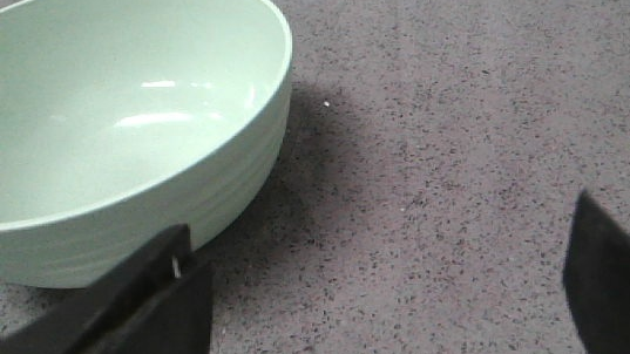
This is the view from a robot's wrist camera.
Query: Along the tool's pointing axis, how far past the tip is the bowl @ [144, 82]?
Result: 26.1 centimetres along the approach axis.
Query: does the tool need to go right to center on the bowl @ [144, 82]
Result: No
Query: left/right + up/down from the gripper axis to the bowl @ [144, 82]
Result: You'd move 15.3 centimetres left and 4.9 centimetres down.
